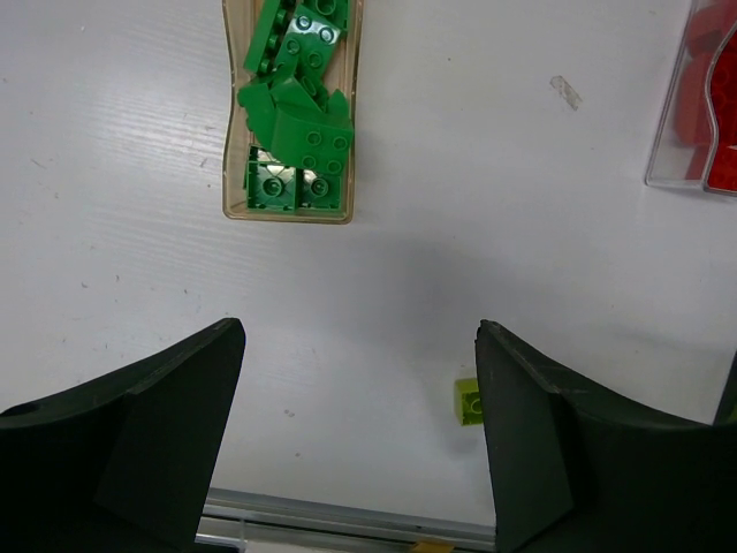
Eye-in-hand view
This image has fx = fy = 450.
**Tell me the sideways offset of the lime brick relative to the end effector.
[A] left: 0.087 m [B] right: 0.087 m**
[B] right: 0.087 m

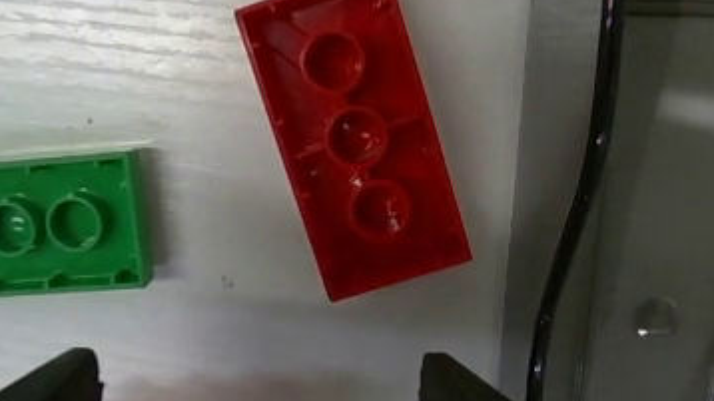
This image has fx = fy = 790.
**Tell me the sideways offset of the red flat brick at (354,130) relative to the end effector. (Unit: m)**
Right: 0.020 m

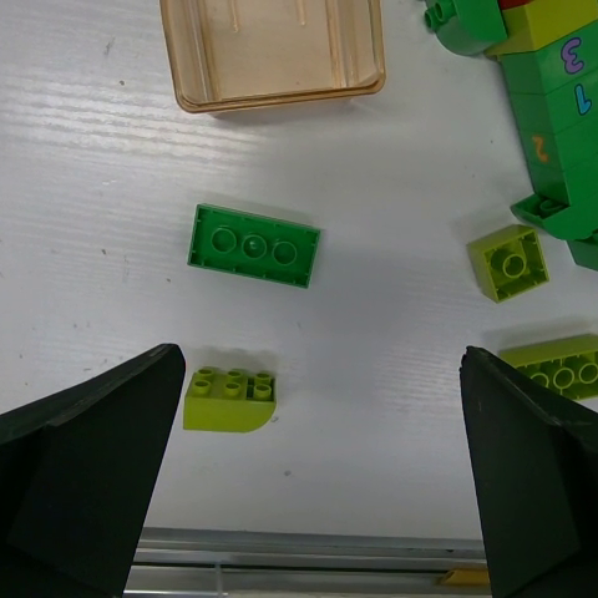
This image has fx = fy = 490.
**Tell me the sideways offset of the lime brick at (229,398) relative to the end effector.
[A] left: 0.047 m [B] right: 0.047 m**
[A] left: 0.047 m

